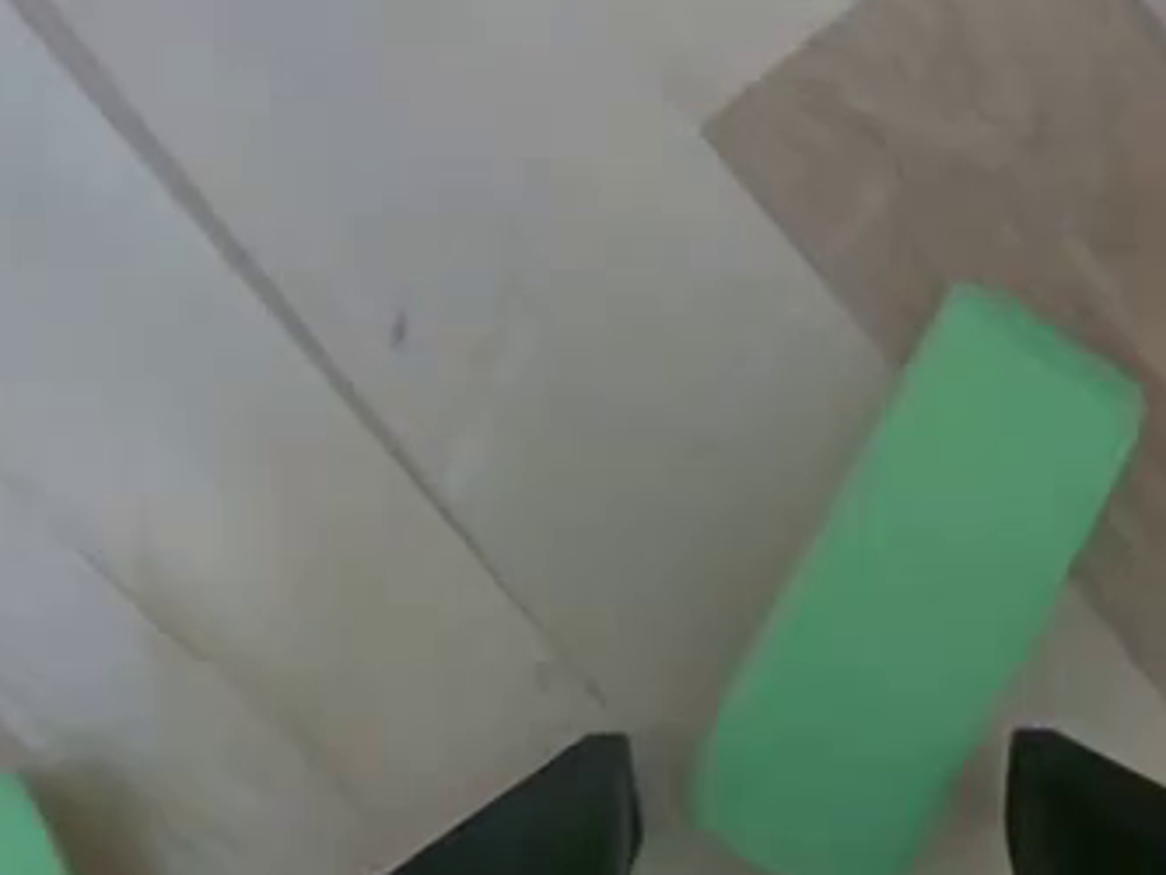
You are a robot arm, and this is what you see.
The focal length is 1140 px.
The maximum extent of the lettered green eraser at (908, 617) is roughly 5 cm.
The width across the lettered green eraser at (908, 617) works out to 2 cm.
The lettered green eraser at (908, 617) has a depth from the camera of 10 cm.
